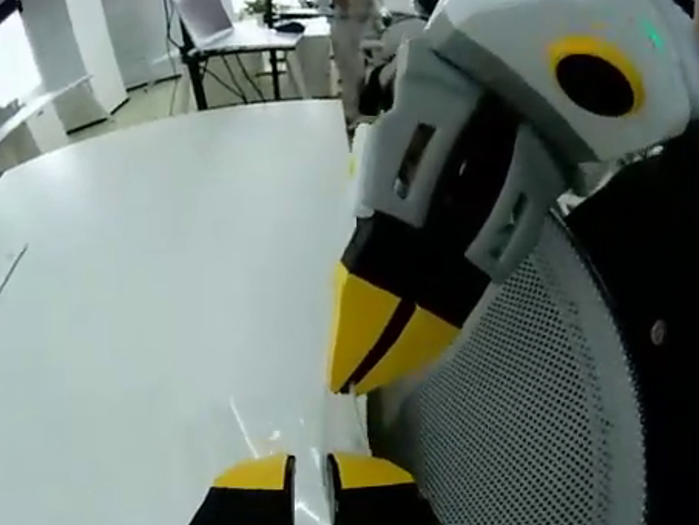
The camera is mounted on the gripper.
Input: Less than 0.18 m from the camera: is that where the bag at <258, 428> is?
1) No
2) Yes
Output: 1) No
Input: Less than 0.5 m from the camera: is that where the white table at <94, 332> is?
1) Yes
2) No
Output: 1) Yes
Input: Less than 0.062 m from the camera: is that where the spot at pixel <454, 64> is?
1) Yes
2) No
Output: 2) No
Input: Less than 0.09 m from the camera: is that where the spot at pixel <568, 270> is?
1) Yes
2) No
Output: 2) No
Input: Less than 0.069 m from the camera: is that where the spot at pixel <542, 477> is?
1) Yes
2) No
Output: 2) No
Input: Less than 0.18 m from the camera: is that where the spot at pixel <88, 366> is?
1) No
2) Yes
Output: 1) No
